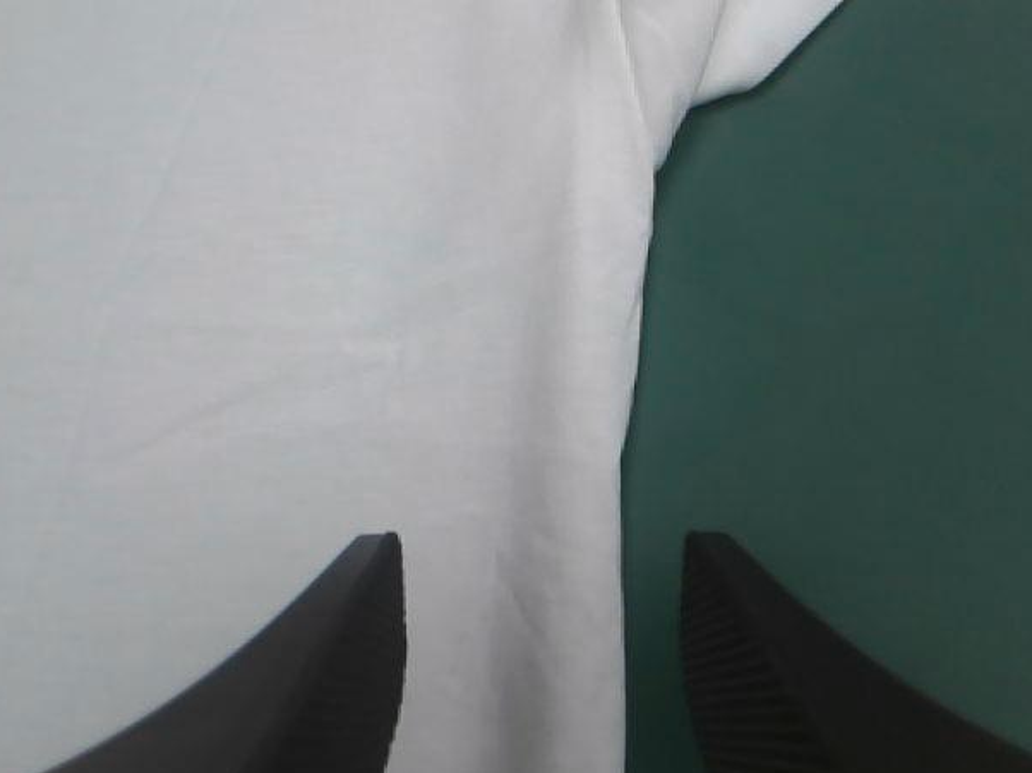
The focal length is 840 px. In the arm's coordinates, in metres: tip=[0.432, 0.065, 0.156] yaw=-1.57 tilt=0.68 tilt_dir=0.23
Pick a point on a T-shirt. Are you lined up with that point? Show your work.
T-shirt: pixel (312, 249)
Spot straight below the gripper: (588, 609)
Gap right in the image ≈ -0.078 m
Gap up in the image ≈ 0.096 m
Image right, in the arm's axes = (cos(yaw), sin(yaw)) = (cos(-1.57), sin(-1.57)) = (0.001, -1.000)
Image up, in the arm's axes = (-sin(yaw), cos(yaw)) = (1.000, 0.001)
Move = gap right × image right + gap up × image up = -0.078 × (0.001, -1.000) + 0.096 × (1.000, 0.001) = (0.096, 0.078) m
Goal = tip + move = (0.432, 0.065) + (0.096, 0.078) = (0.528, 0.143) m
Length of the move = √(0.096² + 0.078²) = 0.124 m
Lined up (within 0.02 m)? 0.124 ≥ 0.02, so no
